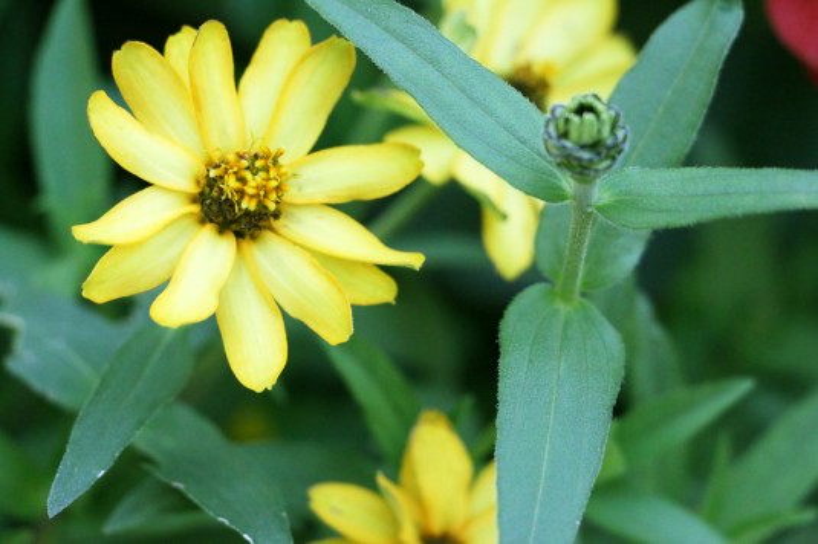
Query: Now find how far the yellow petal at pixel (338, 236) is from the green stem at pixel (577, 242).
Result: Close to 29 millimetres.
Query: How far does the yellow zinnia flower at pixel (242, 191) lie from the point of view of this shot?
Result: I'd say 248 millimetres.
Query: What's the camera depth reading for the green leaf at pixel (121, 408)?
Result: 248 millimetres from the camera.
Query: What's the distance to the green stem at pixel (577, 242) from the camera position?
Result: It's about 241 millimetres away.
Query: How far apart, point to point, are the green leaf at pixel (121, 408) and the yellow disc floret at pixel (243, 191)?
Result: Looks like 31 millimetres.
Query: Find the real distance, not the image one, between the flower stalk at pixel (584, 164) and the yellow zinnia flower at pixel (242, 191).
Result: Roughly 48 millimetres.
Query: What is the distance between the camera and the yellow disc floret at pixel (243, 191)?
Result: The yellow disc floret at pixel (243, 191) sits about 248 millimetres away.
